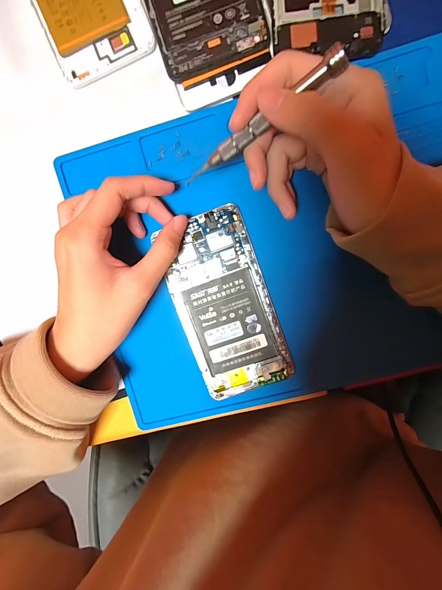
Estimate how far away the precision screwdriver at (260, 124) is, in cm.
15.4
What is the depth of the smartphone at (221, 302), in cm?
21.7
